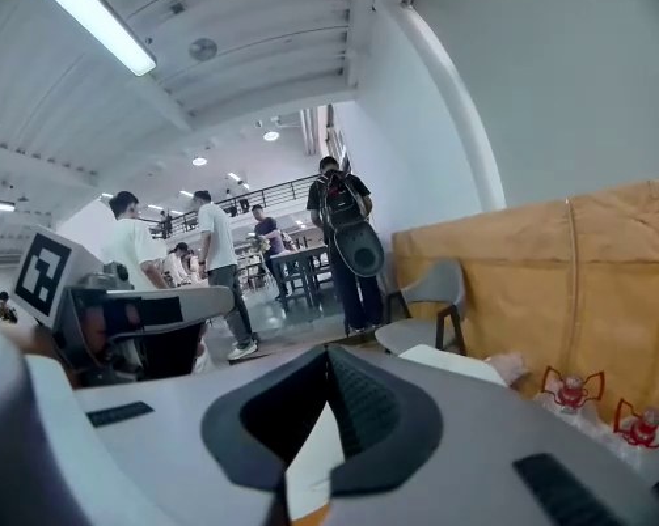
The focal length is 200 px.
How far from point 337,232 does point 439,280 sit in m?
0.796

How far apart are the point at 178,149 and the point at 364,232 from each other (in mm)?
2391

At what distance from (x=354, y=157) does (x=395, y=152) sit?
4.507 ft

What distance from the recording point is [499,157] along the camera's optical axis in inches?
28.98

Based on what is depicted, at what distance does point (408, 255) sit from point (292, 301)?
1.749 metres

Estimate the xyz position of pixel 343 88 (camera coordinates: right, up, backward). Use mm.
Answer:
(172, 1930, -1713)

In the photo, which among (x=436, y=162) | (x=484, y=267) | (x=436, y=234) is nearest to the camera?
(x=484, y=267)

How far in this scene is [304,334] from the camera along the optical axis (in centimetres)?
192.5

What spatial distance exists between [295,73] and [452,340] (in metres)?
2.664

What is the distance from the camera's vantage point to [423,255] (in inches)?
55.94

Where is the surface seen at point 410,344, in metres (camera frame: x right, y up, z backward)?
(0.415, -0.424, -0.944)

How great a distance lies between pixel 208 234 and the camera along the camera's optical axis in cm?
156.4

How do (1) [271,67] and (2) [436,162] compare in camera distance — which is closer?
(2) [436,162]

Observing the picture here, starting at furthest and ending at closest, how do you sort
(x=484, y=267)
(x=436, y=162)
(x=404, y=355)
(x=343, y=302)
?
1. (x=343, y=302)
2. (x=436, y=162)
3. (x=484, y=267)
4. (x=404, y=355)

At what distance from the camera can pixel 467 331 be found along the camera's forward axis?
41.71 inches

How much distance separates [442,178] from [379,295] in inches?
43.25

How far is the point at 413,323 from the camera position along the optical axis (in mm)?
1174

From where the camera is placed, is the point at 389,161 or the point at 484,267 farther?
the point at 389,161

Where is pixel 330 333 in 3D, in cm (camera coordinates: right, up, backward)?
(1.4, -67.6, -185.4)

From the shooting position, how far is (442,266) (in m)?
1.105

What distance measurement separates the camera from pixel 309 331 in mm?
1956

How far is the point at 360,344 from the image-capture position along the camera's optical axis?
5.562 ft
